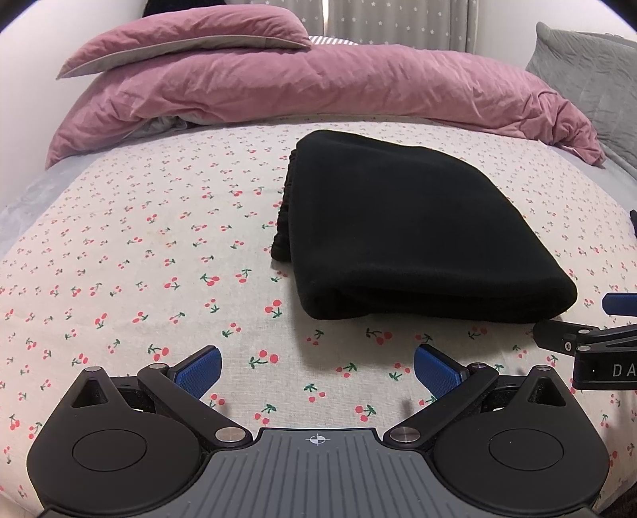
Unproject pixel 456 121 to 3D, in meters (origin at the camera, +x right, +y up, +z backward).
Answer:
(0.345, 0.378, -0.627)

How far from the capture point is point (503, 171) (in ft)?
1.395

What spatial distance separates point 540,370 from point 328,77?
63.5cm

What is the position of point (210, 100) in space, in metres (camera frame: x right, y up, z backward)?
(-0.235, 0.365, -0.530)

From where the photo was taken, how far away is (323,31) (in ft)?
5.497

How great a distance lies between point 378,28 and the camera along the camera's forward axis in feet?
5.378

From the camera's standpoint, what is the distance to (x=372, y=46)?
56.1 cm

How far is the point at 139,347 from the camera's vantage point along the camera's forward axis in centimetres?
17.7

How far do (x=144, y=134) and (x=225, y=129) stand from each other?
0.223 m

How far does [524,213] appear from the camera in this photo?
31.7 centimetres

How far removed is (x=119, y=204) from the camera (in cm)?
34.0

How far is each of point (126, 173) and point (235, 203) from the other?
0.275 metres

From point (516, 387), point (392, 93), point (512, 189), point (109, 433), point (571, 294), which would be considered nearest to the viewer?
point (109, 433)

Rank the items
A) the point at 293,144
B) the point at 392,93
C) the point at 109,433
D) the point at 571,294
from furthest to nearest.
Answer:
the point at 392,93, the point at 293,144, the point at 571,294, the point at 109,433

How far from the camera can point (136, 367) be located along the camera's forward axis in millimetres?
164

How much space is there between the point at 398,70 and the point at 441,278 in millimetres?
612

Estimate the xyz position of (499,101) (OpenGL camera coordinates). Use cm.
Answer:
(47.8, 45.1, -58.8)

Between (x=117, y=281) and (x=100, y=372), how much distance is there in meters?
0.191

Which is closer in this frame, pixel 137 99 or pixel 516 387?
pixel 516 387

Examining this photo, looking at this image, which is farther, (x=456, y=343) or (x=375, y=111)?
(x=375, y=111)

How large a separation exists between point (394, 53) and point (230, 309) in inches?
26.78

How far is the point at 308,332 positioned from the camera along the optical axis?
0.190 metres

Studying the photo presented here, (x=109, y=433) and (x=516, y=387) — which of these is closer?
(x=109, y=433)
